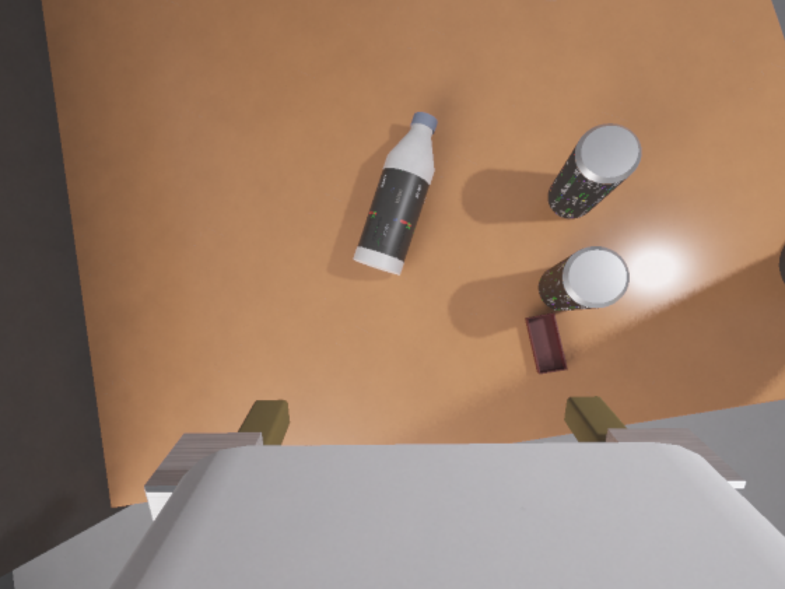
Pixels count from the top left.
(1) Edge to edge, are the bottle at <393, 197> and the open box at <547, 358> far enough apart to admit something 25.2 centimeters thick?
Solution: No.
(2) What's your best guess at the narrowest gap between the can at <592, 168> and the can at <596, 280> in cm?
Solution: 5.4
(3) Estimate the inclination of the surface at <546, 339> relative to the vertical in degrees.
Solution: 90
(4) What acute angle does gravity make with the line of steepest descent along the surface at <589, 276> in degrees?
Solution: 90
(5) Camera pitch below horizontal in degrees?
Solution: 79
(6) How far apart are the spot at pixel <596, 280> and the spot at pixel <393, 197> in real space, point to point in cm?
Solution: 22.6
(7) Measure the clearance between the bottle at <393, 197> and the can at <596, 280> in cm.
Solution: 15.4
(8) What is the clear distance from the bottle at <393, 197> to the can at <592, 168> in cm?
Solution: 13.4
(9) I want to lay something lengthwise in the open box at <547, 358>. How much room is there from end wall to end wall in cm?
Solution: 6.1
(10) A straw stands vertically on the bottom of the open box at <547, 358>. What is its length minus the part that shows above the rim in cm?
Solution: 1.5
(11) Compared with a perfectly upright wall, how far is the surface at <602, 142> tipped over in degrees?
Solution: 90
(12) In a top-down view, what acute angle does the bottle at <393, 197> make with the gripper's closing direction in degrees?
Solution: 71
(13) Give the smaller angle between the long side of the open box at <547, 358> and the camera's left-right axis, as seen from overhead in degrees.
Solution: 79
